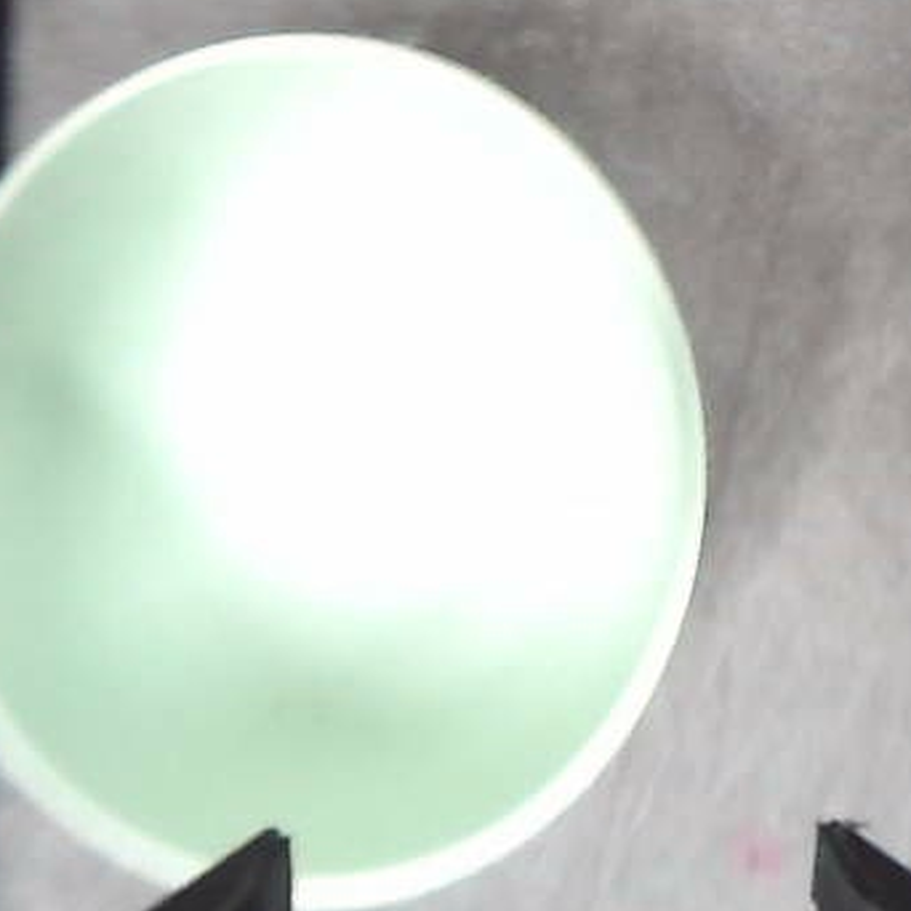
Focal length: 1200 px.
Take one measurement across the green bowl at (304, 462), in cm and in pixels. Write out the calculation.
Physical size ≈ 14.2 cm
Edge pixels: (301, 38), (301, 907)
Size in the image = 907 − 38 = 869 px
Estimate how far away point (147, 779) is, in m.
0.22
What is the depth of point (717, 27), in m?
0.23
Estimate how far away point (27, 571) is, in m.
0.23
